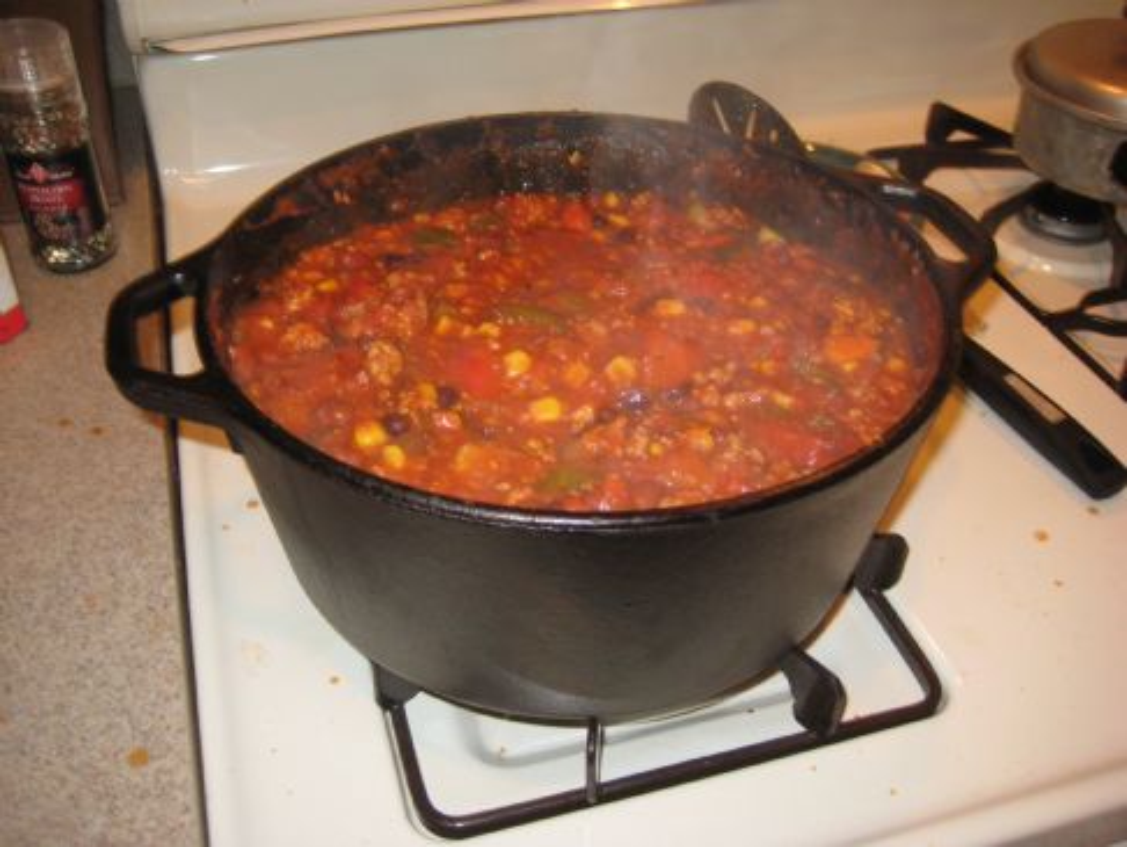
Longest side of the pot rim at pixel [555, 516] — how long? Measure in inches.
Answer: 10.8 in
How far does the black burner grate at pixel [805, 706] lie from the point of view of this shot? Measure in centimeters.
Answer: 70.1 cm
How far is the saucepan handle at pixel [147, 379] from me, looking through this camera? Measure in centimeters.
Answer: 61.5 cm
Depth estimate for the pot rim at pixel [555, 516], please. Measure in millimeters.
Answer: 558 mm
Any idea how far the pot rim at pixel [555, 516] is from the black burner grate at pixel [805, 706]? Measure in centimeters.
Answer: 20.4 cm
